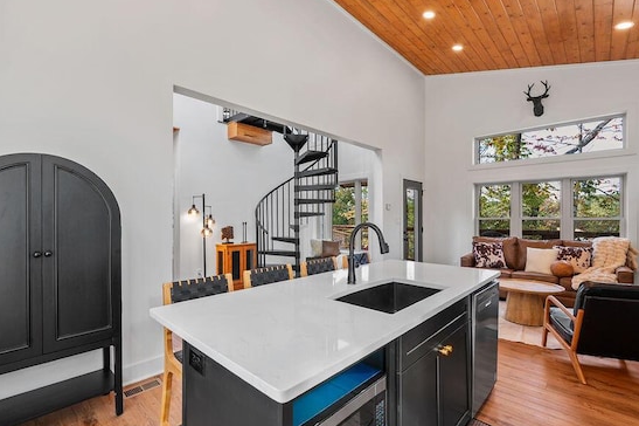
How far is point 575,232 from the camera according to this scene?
5.79m

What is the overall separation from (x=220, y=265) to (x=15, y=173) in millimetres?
4056

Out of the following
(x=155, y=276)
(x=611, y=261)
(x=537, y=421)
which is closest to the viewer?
(x=537, y=421)

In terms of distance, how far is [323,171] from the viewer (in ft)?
17.8

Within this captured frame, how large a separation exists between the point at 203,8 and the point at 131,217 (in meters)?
2.08

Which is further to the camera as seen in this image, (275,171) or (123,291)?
(275,171)

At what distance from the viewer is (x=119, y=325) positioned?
7.13 feet

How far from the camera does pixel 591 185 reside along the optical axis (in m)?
5.68

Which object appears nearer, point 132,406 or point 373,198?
point 132,406

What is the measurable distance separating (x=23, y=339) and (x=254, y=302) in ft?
4.59

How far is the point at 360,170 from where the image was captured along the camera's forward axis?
7527mm

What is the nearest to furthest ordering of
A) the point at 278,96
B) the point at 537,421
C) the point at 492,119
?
the point at 537,421
the point at 278,96
the point at 492,119

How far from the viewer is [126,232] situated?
8.43 ft

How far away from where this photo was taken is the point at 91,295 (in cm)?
207

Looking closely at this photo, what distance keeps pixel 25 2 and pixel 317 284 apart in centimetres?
270

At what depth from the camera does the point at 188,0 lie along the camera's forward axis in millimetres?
2971

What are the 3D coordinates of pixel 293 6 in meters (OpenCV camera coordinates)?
(-0.32, -2.53, 4.03)

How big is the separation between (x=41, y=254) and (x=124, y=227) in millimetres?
695

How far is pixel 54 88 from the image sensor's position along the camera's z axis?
7.32 ft

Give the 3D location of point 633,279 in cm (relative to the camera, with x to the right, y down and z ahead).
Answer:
(440, 93, 479)

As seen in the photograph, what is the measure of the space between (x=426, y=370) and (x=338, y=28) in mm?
4618

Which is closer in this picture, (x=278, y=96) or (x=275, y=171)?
(x=278, y=96)

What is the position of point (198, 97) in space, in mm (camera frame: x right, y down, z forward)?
(-1194, -1125, 3162)
